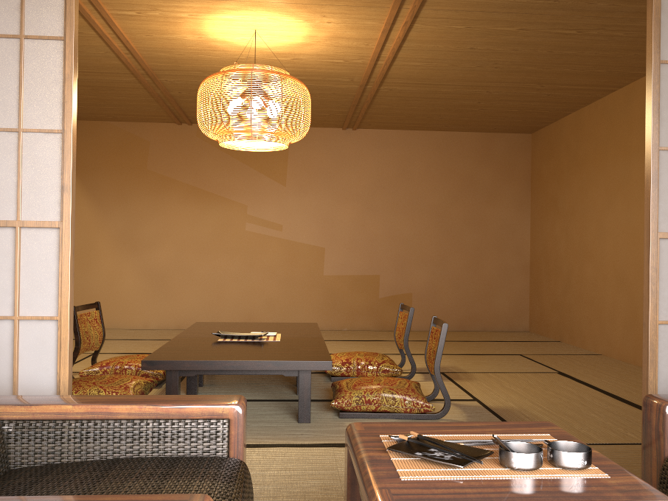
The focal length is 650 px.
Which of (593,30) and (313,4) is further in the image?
(593,30)

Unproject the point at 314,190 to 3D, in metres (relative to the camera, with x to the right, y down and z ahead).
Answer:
(-0.24, -0.74, 8.06)

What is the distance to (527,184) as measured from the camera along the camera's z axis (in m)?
8.23

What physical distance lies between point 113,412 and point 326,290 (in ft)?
21.0

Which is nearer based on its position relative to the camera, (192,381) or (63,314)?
(63,314)

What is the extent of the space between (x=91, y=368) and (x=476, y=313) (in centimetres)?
506

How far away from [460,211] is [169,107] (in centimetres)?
368

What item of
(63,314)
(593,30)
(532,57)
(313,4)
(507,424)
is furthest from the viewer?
(532,57)

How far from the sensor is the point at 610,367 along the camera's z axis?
5.54 meters

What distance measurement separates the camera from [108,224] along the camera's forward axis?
789 centimetres

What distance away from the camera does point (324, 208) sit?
806 centimetres

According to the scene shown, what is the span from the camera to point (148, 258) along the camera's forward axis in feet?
26.0

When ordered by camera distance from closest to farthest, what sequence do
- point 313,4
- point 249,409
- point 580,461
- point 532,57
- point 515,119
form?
1. point 580,461
2. point 249,409
3. point 313,4
4. point 532,57
5. point 515,119

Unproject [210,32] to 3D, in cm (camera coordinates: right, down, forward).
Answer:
(-88, -156, 468)

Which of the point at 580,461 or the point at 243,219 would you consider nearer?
the point at 580,461

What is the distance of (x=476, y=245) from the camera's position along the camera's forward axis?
8.18m

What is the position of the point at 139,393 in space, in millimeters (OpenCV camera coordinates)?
(-1113, 818, 3758)

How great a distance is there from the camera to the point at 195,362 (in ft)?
11.2

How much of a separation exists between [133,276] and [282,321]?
188cm

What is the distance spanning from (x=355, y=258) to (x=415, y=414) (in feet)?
14.8

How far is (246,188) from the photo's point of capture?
26.3ft

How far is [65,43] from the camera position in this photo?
2.08 metres

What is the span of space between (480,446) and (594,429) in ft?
7.84
